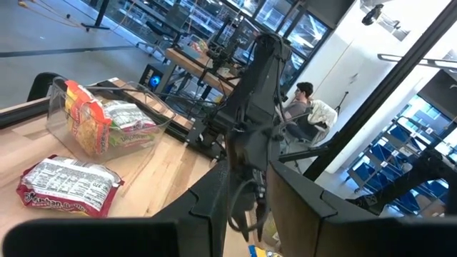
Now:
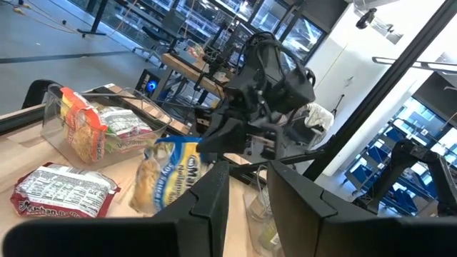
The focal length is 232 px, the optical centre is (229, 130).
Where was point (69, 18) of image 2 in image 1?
[73, 12]
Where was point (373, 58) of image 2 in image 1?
[379, 55]
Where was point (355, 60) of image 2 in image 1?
[361, 57]
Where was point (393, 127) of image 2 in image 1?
[397, 125]
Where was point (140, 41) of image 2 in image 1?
[143, 36]
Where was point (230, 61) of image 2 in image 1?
[234, 56]
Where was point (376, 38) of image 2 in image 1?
[382, 34]
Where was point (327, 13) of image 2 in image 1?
[332, 9]
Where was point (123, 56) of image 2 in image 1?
[127, 50]
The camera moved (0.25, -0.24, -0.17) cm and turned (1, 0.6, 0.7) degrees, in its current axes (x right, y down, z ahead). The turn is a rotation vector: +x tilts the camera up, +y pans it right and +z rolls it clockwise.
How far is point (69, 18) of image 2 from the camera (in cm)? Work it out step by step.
In image 1: (73, 12)
Lens distortion: small
With the camera's turn undone = (73, 12) rotated by (-1, -0.6, -0.7) degrees = (69, 18)
Disparity in x = 69 - 69 = 0 px, too small to triangulate
Depth by eye ~ 375.5 cm
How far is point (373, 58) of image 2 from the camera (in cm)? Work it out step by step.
In image 1: (379, 55)
Lens distortion: small
With the camera's turn undone = (379, 55) rotated by (-1, -0.6, -0.7) degrees = (374, 58)
Disparity in x = 374 - 373 = 1 px, too small to triangulate
Depth by eye ~ 410.4 cm
